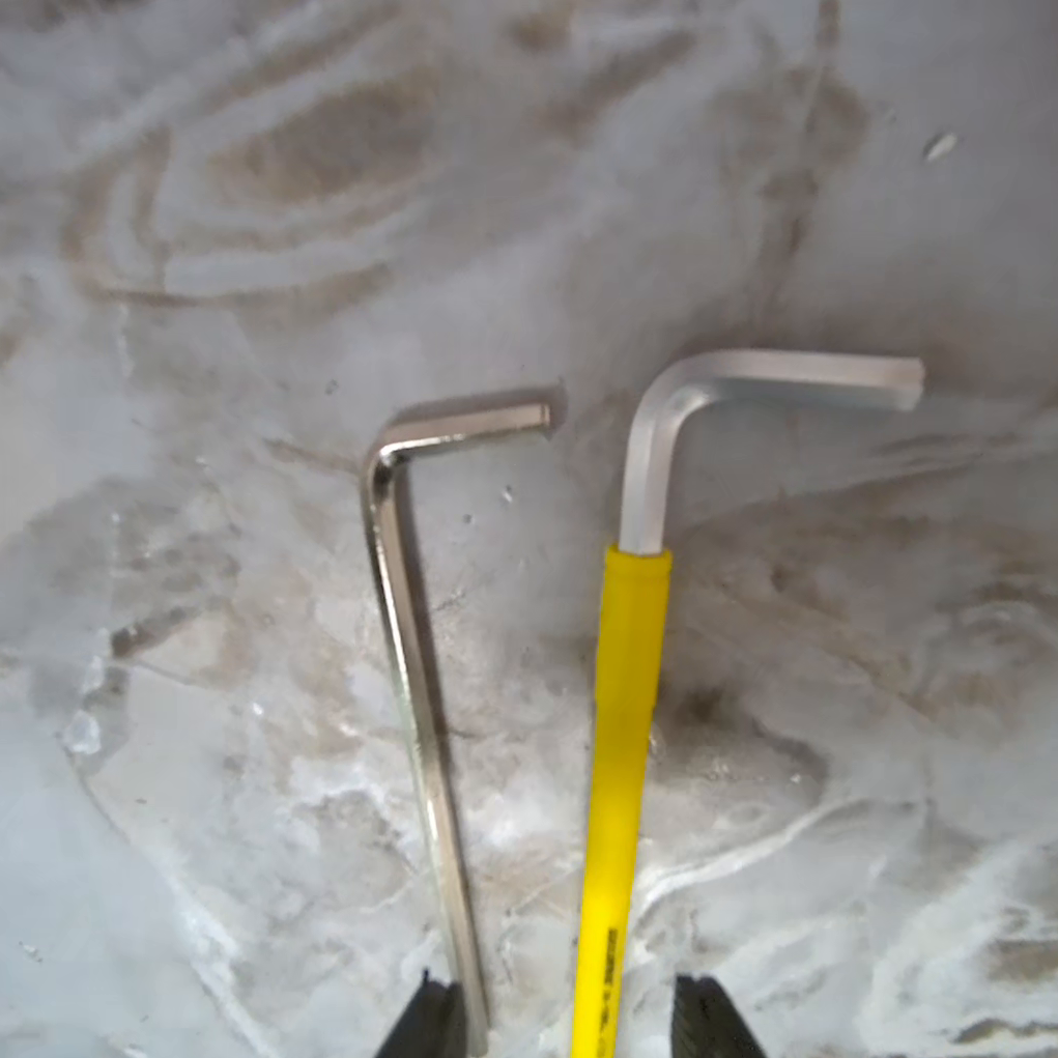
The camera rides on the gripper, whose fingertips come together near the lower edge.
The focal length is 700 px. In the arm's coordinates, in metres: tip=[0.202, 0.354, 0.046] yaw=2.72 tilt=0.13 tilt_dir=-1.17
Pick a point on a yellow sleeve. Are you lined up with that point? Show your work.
Yellow sleeve: pixel (613, 807)
Where the gripper would land: (591, 892)
Offset right in the picture ≈ 0.003 m
Offset up in the picture ≈ 0.017 m
Picture right, in the arm's axes = (cos(yaw), sin(yaw)) = (cos(2.72), sin(2.72)) = (-0.912, 0.409)
Picture up, in the arm's axes = (-sin(yaw), cos(yaw)) = (-0.409, -0.912)
Move = offset right × picture right + offset up × picture up = 0.003 × (-0.912, 0.409) + 0.017 × (-0.409, -0.912) = (-0.010, -0.014) m
Target = tip + move = (0.202, 0.354) + (-0.010, -0.014) = (0.192, 0.340) m
Length of the move = √((-0.010)² + (-0.014)²) = 0.017 m
Lined up (within 0.02 m)? 0.017 < 0.02, so yes
